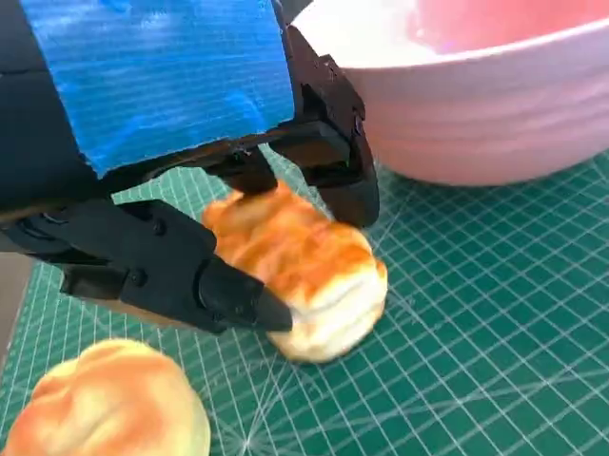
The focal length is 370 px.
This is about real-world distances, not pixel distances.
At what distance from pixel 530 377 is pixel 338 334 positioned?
6.9cm

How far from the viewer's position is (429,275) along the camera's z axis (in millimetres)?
174

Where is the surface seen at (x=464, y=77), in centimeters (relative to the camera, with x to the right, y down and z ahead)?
(5.0, -4.7, 11.4)

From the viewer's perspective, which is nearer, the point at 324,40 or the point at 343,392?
the point at 343,392

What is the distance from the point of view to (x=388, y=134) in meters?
0.15

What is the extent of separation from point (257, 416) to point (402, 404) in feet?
0.19

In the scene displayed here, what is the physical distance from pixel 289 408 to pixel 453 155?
121mm

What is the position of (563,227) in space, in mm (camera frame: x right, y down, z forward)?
(119, -1, 169)

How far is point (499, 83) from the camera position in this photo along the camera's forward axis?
0.373ft

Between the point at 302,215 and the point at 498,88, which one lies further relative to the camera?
the point at 302,215

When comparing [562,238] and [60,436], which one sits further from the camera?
[562,238]

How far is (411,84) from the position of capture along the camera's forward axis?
12.3cm

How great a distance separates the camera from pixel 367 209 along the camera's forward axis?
150 millimetres

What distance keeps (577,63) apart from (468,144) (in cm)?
4.1

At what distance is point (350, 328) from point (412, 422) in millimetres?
40

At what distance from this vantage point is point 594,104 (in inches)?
4.75

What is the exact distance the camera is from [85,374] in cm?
13.2

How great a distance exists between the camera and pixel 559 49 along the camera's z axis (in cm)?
10.3

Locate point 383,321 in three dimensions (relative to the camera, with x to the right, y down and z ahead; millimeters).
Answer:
(35, 40, 164)

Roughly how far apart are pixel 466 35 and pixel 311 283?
215 millimetres

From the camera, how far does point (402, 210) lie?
0.21 m
